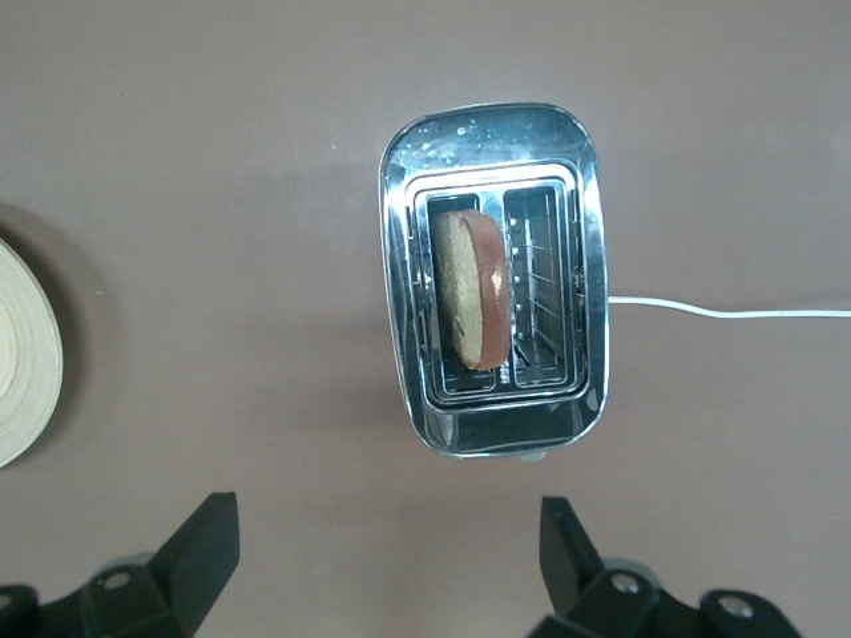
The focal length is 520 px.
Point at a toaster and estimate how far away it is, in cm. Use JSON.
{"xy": [512, 162], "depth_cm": 34.4}
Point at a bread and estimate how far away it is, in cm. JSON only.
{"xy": [468, 246], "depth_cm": 31.8}
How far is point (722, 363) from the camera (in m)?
0.559
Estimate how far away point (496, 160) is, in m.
0.343
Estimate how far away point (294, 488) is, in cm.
57.3
